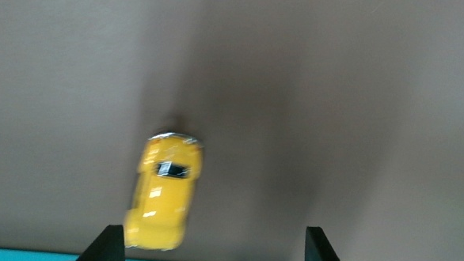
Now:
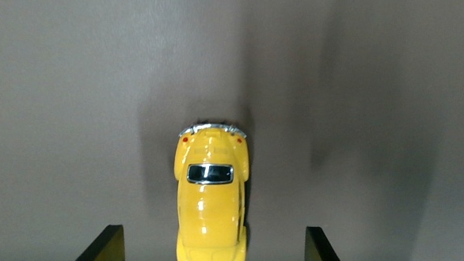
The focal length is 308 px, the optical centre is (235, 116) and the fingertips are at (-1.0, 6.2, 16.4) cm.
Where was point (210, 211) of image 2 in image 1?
[168, 200]
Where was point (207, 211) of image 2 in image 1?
[165, 200]
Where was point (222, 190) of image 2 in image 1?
[179, 184]
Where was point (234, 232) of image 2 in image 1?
[180, 218]
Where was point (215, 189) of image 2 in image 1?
[174, 183]
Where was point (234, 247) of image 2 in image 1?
[176, 230]
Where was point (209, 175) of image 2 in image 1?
[171, 172]
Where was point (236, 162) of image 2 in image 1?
[193, 164]
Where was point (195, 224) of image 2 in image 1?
[153, 208]
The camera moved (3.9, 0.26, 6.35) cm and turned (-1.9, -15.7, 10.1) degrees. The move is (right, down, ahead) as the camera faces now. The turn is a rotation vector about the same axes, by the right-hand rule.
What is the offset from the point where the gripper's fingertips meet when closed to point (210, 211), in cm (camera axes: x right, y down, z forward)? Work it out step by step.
Same point in image 1: (168, 200)
Lens distortion: small
With the camera's turn undone = (168, 200) rotated by (1.9, 15.7, -10.1) degrees = (268, 191)
Shift in x = 268 - 210 = 58 px
Pixels from centre = 268 - 235 = 33 px
Depth = (focal length × move right - pixels from centre × move ahead) / shift = (308 × 3.9 - 33 × 6.35) / 58 = (1201.2 - 209.55) / 58 = 991.65 / 58 = 17.1 cm
Right of the camera = (x - centre x) × depth / focal length = (210 - 235) × 17.1 / 308 = -1.4 cm
Down from the camera = (y - centre y) × depth / focal length = (211 - 116) × 17.1 / 308 = 5.3 cm
Offset = (right, down, depth) - fingertips = (-1.4, 5.3, 17.1) - (-1.0, 6.2, 16.4) = (-0.4, -0.9, 0.7) cm
If I closed now, would that point be between the fingertips? maybe
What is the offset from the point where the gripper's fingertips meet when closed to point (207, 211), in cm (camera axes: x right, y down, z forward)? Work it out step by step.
Same point in image 1: (165, 200)
Lens distortion: small
With the camera's turn undone = (165, 200) rotated by (1.9, 15.7, -10.1) degrees = (265, 191)
Shift in x = 265 - 207 = 58 px
Pixels from centre = 265 - 235 = 30 px
Depth = (focal length × move right - pixels from centre × move ahead) / shift = (308 × 3.9 - 30 × 6.35) / 58 = (1201.2 - 190.5) / 58 = 1010.7 / 58 = 17.4 cm
Right of the camera = (x - centre x) × depth / focal length = (207 - 235) × 17.4 / 308 = -1.6 cm
Down from the camera = (y - centre y) × depth / focal length = (211 - 116) × 17.4 / 308 = 5.4 cm
Offset = (right, down, depth) - fingertips = (-1.6, 5.4, 17.4) - (-1.0, 6.2, 16.4) = (-0.6, -0.8, 1.0) cm
If I closed now, would that point be between the fingertips? maybe
